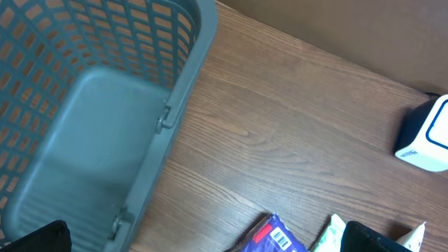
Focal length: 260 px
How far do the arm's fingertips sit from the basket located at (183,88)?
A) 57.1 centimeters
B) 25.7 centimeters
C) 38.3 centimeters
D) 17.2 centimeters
D
